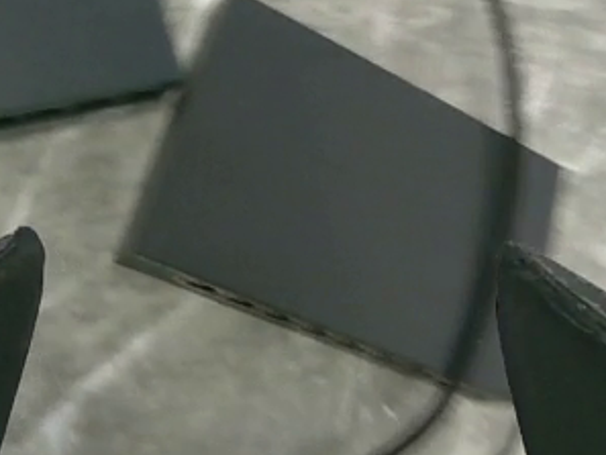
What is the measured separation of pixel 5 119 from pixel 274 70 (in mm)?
90

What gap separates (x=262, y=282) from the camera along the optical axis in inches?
10.26

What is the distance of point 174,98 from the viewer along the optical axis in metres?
0.281

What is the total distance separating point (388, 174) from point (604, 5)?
18.7 cm

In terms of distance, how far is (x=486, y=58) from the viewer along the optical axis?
0.354 meters

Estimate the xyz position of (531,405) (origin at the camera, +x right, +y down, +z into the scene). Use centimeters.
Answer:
(3.6, 2.8, 12.9)

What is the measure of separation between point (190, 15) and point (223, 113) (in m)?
0.052

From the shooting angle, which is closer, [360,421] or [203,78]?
[203,78]

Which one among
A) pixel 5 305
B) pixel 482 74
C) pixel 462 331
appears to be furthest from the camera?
pixel 482 74

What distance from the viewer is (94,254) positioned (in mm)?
262

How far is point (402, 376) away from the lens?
1.014 feet

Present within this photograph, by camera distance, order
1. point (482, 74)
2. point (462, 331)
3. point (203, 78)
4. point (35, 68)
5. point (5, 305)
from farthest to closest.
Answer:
point (482, 74)
point (462, 331)
point (203, 78)
point (35, 68)
point (5, 305)

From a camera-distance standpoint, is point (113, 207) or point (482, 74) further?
point (482, 74)

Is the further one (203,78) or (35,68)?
(203,78)

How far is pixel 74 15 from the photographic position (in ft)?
0.801

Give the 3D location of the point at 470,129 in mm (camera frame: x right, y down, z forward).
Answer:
(65, -38, 310)

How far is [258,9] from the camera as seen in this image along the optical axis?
274 mm

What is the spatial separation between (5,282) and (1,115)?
11.5 cm

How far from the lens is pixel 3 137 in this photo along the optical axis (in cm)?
25.3

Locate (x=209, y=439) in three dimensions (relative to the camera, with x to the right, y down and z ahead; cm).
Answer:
(-3.1, 7.0, 27.1)

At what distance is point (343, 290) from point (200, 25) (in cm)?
11.0

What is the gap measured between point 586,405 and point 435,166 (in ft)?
0.658

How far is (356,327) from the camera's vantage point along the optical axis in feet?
0.900
